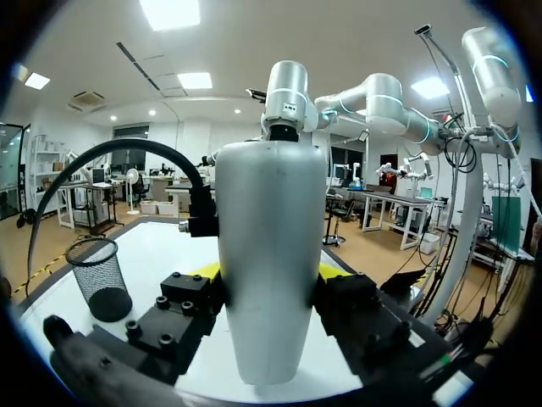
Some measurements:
[request] which one is more distant pixel (390,82) or the probe located at (271,255)
[reply] Pixel (390,82)
[request] Who's farther from the camera here, pixel (393,167) or pixel (190,281)?
[reply] Pixel (393,167)
[request] distance camera pixel (190,141)
Give it in m.
[reply] Around 4.63 meters
[request] What distance is pixel (155,73) from the camera at, in m?
[reply] Around 1.99 meters
[request] What's the range from the camera to pixel (126,187), in m?
[reply] Around 3.62 meters
[request] What's the depth to pixel (135,131), in m?
[reply] Around 4.29 meters
